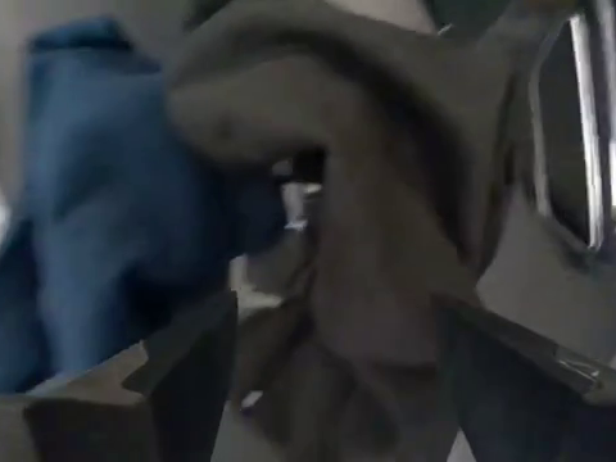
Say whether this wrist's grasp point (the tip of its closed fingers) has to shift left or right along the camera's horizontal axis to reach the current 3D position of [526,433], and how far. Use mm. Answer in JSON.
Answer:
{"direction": "right", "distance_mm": 29}

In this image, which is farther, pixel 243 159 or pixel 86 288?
pixel 243 159

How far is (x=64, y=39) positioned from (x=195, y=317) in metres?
0.150

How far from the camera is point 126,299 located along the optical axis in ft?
0.476

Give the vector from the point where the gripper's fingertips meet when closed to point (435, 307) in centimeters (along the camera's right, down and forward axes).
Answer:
(2.4, -0.1, -0.7)

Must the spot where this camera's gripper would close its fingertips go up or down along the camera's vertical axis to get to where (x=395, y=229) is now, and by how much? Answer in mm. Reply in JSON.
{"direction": "up", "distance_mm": 21}

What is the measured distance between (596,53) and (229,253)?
16.0 cm

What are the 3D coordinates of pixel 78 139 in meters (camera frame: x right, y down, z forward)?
(-0.085, -0.034, 0.151)

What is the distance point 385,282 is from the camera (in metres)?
0.126

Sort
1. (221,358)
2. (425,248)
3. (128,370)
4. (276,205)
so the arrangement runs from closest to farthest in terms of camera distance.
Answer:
(128,370) → (221,358) → (425,248) → (276,205)

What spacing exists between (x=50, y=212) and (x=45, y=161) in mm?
21

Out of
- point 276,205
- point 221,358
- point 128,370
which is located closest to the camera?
point 128,370

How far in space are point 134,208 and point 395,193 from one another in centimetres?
9.9

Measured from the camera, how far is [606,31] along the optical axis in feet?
0.404

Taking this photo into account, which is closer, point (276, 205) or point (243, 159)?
point (243, 159)

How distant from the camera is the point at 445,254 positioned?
0.440 feet

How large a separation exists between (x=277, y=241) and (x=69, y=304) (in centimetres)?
9.7

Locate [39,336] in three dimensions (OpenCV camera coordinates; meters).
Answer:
(-0.109, 0.043, 0.164)

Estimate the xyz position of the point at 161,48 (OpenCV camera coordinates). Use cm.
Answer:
(-8.0, -9.9, 22.3)

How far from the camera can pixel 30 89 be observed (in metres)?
0.173

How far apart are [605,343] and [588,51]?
0.164 metres

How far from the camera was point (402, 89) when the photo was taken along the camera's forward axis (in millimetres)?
139

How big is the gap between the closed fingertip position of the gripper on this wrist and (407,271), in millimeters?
31

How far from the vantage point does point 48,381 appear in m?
0.161

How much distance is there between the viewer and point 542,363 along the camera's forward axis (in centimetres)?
6.7

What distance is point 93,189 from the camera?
15.1cm
